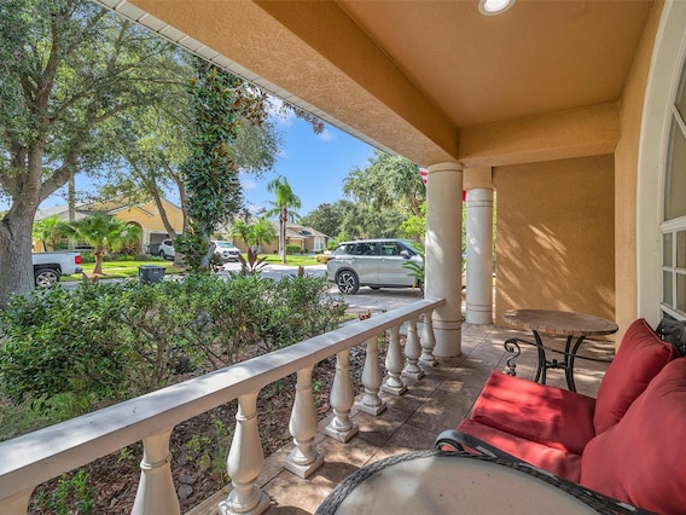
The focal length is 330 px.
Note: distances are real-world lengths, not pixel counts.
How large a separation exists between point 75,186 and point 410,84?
506 inches

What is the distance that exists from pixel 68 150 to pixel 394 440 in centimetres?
787

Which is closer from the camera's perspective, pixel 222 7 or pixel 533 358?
pixel 222 7

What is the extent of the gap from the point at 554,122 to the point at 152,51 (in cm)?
683

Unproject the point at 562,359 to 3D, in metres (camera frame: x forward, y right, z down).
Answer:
(3.69, 2.46, 1.15)

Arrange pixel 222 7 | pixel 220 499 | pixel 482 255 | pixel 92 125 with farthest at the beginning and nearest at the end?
pixel 92 125, pixel 482 255, pixel 220 499, pixel 222 7

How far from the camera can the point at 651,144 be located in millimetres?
1877

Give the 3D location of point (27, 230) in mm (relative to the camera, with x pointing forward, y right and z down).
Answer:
(6644, -6249, -537)

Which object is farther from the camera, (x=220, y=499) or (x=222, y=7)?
(x=220, y=499)

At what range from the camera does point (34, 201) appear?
653cm

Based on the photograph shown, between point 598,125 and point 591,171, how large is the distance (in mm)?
1890

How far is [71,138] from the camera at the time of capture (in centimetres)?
634

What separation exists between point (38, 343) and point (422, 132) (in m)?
2.86

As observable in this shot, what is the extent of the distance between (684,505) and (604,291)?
14.2 ft

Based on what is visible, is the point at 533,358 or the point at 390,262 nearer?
the point at 533,358

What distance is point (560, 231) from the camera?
4.45 m

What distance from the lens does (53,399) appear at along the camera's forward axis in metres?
2.05

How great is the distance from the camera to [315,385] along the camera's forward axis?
2.76m

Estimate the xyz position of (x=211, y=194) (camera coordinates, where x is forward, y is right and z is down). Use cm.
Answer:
(387, -152, -74)

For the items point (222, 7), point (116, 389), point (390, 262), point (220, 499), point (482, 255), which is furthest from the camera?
point (390, 262)

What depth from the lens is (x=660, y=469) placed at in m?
0.79

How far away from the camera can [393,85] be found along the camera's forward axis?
2158 mm

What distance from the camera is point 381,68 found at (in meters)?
2.05
